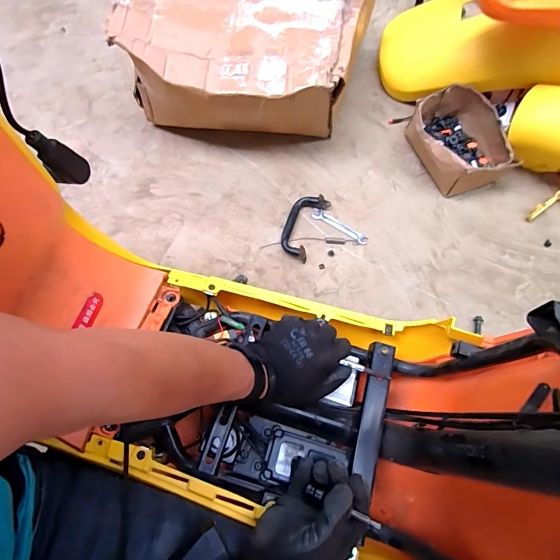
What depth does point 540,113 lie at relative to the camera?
2.299 ft

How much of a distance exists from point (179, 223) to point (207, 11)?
0.414 m

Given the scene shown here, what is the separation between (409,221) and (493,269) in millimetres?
197

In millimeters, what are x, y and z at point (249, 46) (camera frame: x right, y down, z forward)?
(-58, -438, 671)

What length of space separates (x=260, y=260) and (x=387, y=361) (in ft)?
1.223

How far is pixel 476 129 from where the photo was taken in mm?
787

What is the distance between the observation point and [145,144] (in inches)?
33.34

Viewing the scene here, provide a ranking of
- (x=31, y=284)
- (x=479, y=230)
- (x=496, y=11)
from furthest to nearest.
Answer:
(x=479, y=230)
(x=496, y=11)
(x=31, y=284)

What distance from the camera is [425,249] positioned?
757mm

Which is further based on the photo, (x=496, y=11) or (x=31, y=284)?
(x=496, y=11)

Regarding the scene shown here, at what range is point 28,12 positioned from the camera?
3.165ft

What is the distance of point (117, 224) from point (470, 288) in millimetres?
763

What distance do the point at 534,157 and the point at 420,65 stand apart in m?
0.308

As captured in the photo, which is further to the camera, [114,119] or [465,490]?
[114,119]

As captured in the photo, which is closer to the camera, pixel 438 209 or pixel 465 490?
pixel 465 490

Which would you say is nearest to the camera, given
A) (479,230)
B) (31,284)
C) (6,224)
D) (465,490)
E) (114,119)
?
(6,224)

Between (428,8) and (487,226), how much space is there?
20.98 inches

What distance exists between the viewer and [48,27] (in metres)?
0.949

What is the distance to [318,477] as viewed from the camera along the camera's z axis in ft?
1.254

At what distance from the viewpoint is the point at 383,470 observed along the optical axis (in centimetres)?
47.9

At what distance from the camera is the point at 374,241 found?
2.501 ft

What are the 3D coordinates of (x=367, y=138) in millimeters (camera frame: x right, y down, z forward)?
(206, -331, 837)

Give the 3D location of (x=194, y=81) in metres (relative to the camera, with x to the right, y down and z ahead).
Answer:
(-0.160, -0.369, 0.667)
